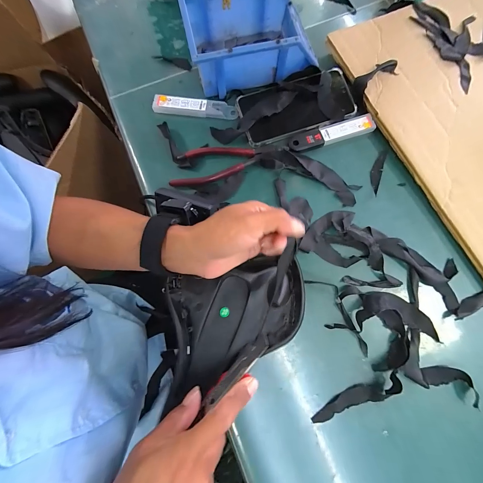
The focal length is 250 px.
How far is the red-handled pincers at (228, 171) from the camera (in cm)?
35.4
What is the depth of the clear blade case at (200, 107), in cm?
37.8
